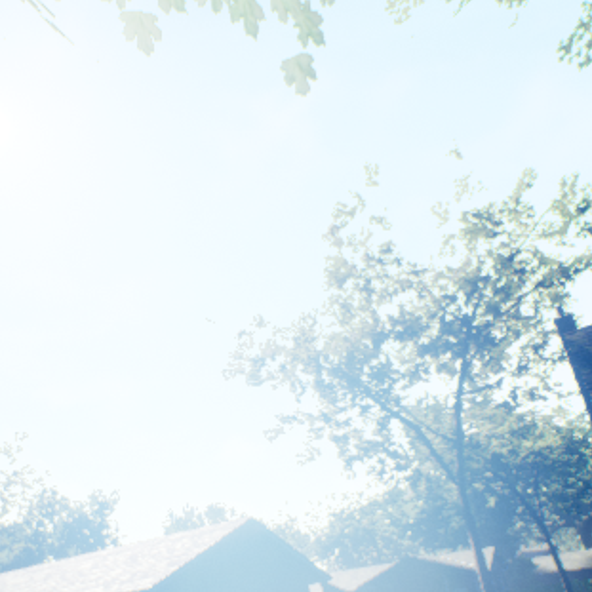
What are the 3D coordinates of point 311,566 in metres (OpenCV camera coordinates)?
(0.58, 11.00, 23.68)

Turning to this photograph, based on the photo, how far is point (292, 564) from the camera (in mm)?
23374

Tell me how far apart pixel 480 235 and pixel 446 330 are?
4.61 m

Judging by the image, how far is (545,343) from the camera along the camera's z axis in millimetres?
34843

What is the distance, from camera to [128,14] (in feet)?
22.6

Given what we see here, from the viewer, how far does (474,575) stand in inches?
2126

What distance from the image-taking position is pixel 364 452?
1374 inches

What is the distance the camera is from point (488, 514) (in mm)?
80025

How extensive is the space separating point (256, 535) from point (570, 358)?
42.2 ft

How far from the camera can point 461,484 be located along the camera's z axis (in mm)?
33199

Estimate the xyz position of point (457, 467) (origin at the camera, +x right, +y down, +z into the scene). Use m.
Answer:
(8.23, 9.35, 33.46)

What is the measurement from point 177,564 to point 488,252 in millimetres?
21484

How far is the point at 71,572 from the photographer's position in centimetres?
1968

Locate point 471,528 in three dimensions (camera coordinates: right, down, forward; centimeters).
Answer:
(881, 1228, 3234)

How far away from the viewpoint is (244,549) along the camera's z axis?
2050cm
